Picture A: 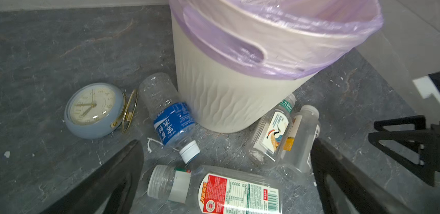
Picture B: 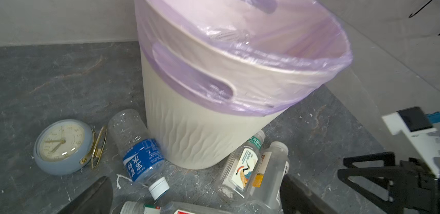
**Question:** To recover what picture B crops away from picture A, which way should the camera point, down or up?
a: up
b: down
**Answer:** b

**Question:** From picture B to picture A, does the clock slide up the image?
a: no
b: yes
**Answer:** b

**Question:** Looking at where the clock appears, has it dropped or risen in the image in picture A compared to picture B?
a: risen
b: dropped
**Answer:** a

